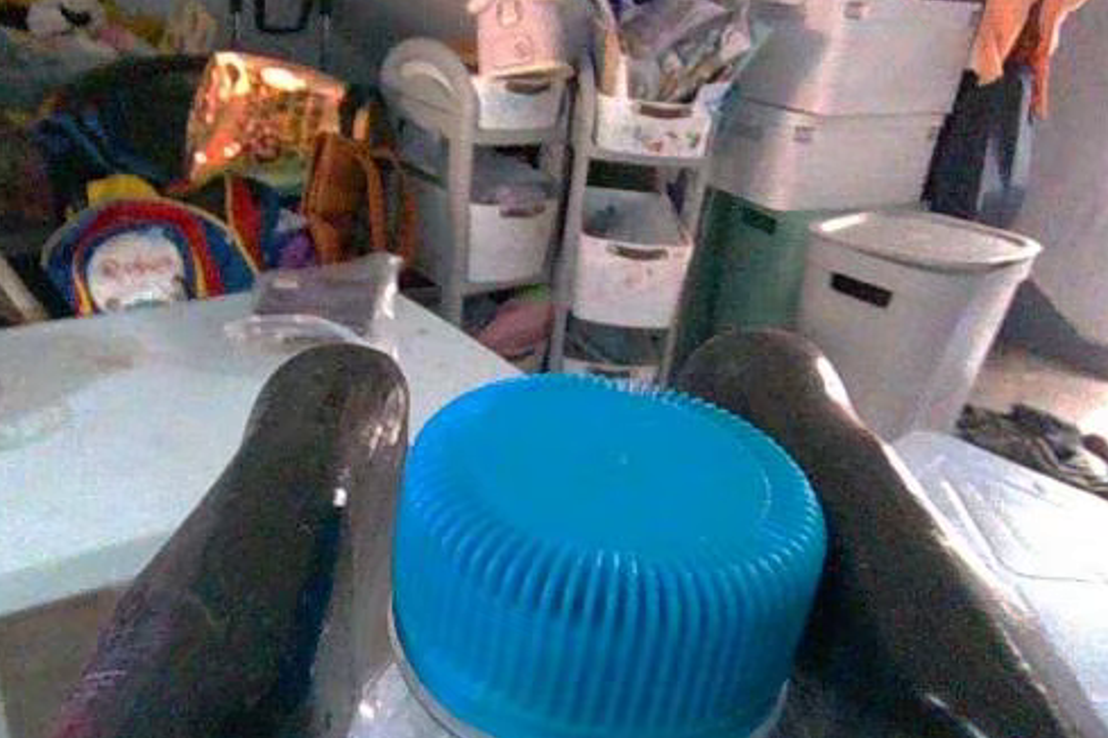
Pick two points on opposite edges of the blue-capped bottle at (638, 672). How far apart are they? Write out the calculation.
Physical span ~ 2.8 cm
Opposite edges: (393, 621), (781, 703)
Apparent span = sqrt((781 - 393)**2 + (703 - 621)**2) = 397 px
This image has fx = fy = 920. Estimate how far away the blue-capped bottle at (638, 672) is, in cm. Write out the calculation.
Distance from the camera = focal length * physical span / apparent span = 920 * 2.8 / 397 = 6.5 cm
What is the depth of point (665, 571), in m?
0.060
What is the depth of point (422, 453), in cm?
7.1
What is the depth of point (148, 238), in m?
1.353
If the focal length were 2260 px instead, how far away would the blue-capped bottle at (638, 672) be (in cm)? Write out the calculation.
Distance from the camera = focal length * physical span / apparent span = 2260 * 2.8 / 397 = 15.9 cm
